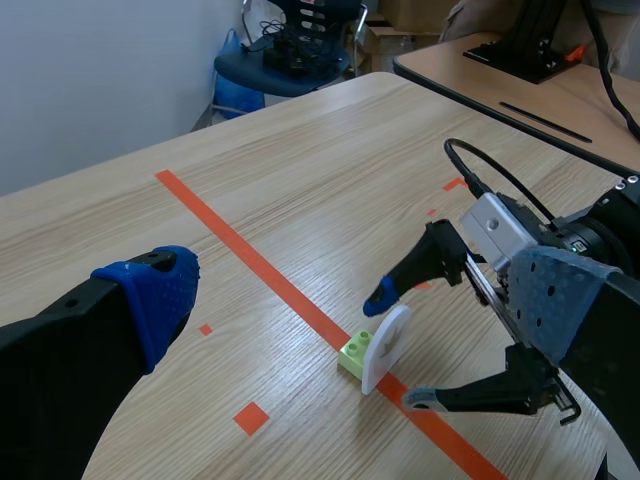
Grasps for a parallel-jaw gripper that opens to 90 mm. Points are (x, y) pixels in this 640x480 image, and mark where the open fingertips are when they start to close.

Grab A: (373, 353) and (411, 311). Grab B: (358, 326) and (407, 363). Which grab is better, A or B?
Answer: B

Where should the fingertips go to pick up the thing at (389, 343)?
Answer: [[358, 329], [414, 354]]

